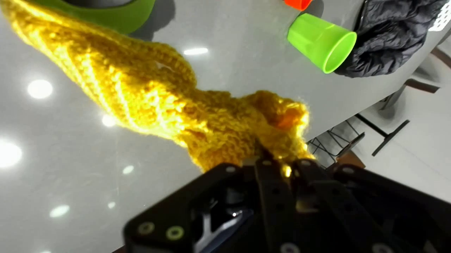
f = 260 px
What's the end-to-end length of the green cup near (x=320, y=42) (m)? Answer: 0.127 m.
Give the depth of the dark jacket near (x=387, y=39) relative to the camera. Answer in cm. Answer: 72.7 cm.
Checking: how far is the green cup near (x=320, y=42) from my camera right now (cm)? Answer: 47.4 cm.
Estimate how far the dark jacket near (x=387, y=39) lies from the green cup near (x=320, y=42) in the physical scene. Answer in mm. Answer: 390 mm.
